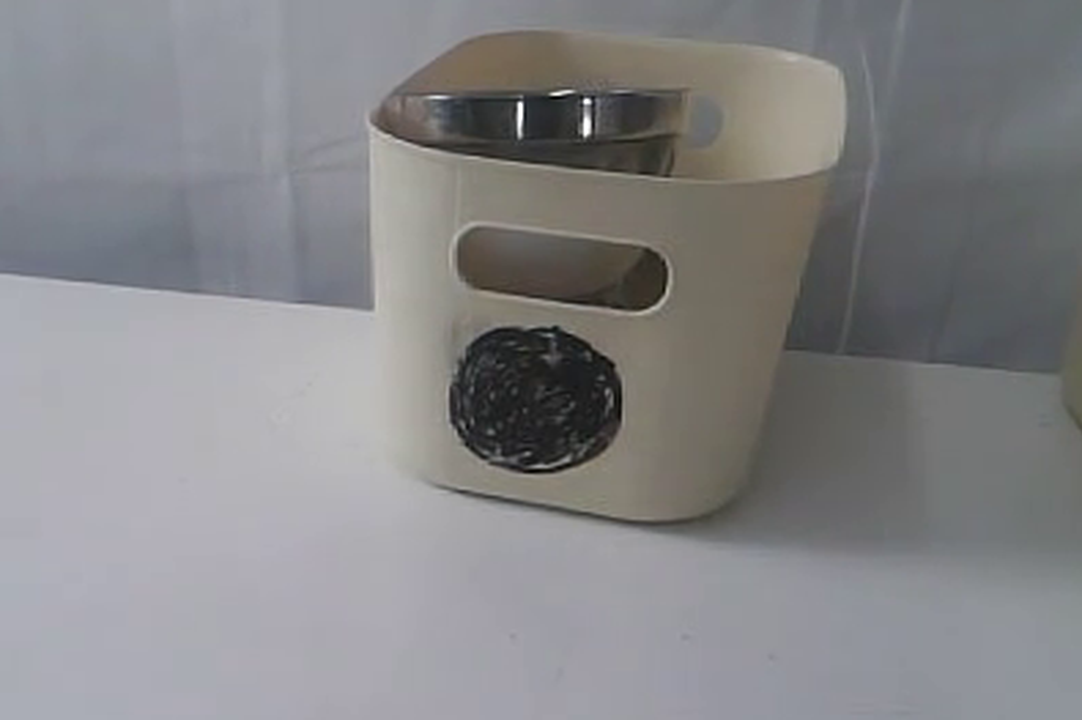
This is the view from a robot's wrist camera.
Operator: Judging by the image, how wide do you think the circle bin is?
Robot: The real-world width of the circle bin is close to 18.2cm.
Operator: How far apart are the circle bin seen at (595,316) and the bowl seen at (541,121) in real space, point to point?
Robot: The straight-line distance between the circle bin and the bowl is 18.2cm.
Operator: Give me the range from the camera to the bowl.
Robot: The camera is separated from the bowl by 69.1cm.
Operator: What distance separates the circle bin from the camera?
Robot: The circle bin lies at roughly 55.3cm from the camera.
